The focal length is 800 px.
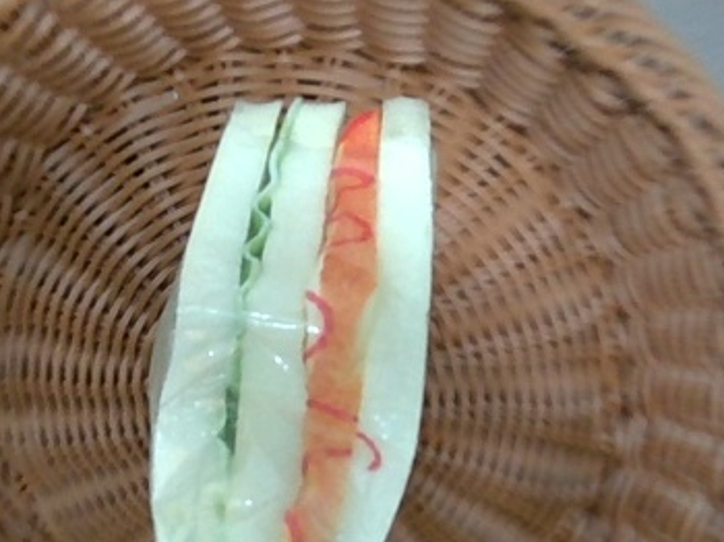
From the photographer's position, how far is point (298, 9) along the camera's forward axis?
23.6 cm

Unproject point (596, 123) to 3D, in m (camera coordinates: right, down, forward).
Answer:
(0.065, -0.041, 0.229)

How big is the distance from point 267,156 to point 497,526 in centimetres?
16.4

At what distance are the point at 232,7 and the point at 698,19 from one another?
0.476 feet

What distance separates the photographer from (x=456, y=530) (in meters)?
0.276

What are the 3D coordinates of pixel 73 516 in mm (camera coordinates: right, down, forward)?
(-104, 88, 278)

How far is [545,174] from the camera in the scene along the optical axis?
0.851ft

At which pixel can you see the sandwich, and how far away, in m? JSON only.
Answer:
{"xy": [294, 431], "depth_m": 0.139}

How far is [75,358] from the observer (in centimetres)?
26.8

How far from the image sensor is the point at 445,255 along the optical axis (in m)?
0.256

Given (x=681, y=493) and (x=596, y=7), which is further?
(x=681, y=493)

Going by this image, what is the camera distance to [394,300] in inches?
6.10

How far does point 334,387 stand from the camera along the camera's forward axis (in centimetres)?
14.5

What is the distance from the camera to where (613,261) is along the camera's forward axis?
10.10 inches

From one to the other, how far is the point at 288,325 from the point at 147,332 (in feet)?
0.421

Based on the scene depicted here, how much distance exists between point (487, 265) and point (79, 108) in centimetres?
13.7

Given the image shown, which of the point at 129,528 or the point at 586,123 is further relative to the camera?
the point at 129,528
